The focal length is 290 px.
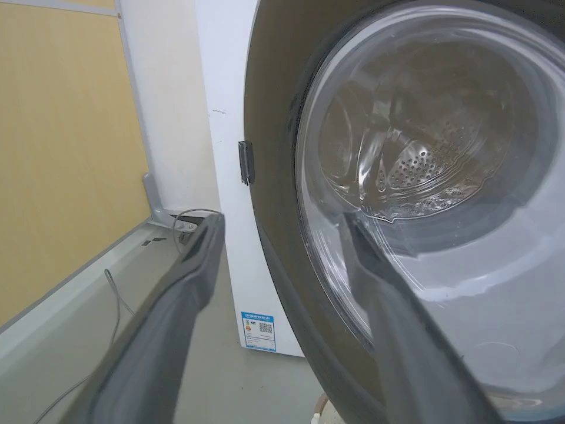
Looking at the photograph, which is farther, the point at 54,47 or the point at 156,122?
the point at 156,122

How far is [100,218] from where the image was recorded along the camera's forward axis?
904 mm

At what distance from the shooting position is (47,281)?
2.514 ft

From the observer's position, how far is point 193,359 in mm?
659

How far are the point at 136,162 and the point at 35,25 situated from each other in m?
0.466

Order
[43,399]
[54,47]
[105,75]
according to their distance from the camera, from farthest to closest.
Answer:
1. [105,75]
2. [54,47]
3. [43,399]

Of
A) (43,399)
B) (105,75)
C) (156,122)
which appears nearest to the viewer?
(43,399)

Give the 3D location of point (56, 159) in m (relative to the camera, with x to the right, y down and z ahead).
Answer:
(-0.591, -0.136, 0.743)

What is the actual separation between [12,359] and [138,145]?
692mm

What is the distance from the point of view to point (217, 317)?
764 millimetres

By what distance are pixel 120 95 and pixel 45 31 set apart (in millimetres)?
258

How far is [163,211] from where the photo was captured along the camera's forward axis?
1.144 m

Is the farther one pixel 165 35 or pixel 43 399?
pixel 165 35

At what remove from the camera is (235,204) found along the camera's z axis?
0.464m

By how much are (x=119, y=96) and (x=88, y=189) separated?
1.018ft

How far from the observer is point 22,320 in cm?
72.0

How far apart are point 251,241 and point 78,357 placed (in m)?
0.552

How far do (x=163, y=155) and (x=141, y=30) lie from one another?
0.407 m

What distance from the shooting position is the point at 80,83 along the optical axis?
0.767 meters

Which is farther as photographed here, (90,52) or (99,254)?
(99,254)

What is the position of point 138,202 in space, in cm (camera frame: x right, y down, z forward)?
(-52.5, -3.2, 105.2)

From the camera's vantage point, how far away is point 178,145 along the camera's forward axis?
1.036m

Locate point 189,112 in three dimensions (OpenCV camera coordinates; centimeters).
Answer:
(-31.6, -33.6, 96.5)
